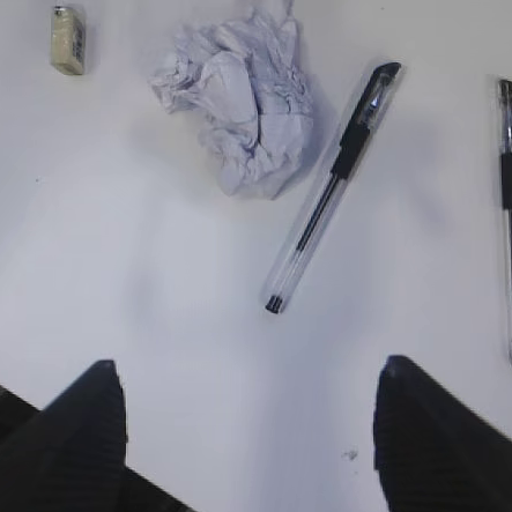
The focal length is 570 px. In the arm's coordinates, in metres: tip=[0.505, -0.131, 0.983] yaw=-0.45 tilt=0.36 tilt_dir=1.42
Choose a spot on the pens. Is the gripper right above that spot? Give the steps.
Pens: pixel (333, 191)
Spot straight below the gripper: (278, 272)
Offset right in the picture ≈ 0.031 m
Offset up in the picture ≈ 0.045 m
Picture right, in the arm's axes = (cos(yaw), sin(yaw)) = (cos(-0.45), sin(-0.45)) = (0.900, -0.435)
Picture up, in the arm's axes = (-sin(yaw), cos(yaw)) = (0.435, 0.900)
Move = offset right × picture right + offset up × picture up = 0.031 × (0.900, -0.435) + 0.045 × (0.435, 0.900) = (0.047, 0.027) m
Goal = tip + move = (0.505, -0.131) + (0.047, 0.027) = (0.552, -0.104) m
Distance to move = √(0.047² + 0.027²) = 0.054 m
Lined up (within 0.02 m)? 0.054 ≥ 0.02, so no
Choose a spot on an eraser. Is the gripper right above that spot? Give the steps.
Eraser: pixel (67, 39)
Spot straight below the gripper: (278, 272)
Offset right in the picture ≈ -0.117 m
Offset up in the picture ≈ 0.129 m
Picture right, in the arm's axes = (cos(yaw), sin(yaw)) = (cos(-0.45), sin(-0.45)) = (0.900, -0.435)
Picture up, in the arm's axes = (-sin(yaw), cos(yaw)) = (0.435, 0.900)
Move = offset right × picture right + offset up × picture up = -0.117 × (0.900, -0.435) + 0.129 × (0.435, 0.900) = (-0.049, 0.167) m
Goal = tip + move = (0.505, -0.131) + (-0.049, 0.167) = (0.456, 0.036) m
Distance to move = √((-0.049)² + 0.167²) = 0.174 m
Lined up (within 0.02 m)? 0.174 ≥ 0.02, so no
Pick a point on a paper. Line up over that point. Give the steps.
Paper: pixel (243, 98)
Spot straight below the gripper: (278, 272)
Offset right in the picture ≈ -0.016 m
Offset up in the picture ≈ 0.090 m
Picture right, in the arm's axes = (cos(yaw), sin(yaw)) = (cos(-0.45), sin(-0.45)) = (0.900, -0.435)
Picture up, in the arm's axes = (-sin(yaw), cos(yaw)) = (0.435, 0.900)
Move = offset right × picture right + offset up × picture up = -0.016 × (0.900, -0.435) + 0.090 × (0.435, 0.900) = (0.025, 0.088) m
Goal = tip + move = (0.505, -0.131) + (0.025, 0.088) = (0.530, -0.043) m
Distance to move = √(0.025² + 0.088²) = 0.091 m
Lined up to begin with (within 0.02 m)? 0.091 ≥ 0.02, so no
